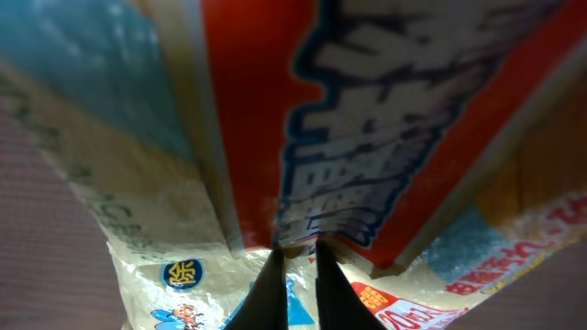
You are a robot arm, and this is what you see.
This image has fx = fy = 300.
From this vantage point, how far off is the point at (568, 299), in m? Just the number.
0.140

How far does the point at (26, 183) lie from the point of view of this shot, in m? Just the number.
0.100

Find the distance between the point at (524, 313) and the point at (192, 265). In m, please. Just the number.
0.165

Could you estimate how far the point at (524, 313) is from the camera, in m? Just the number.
0.149

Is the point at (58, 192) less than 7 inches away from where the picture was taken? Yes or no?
Yes.

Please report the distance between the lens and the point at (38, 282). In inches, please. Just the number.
5.3

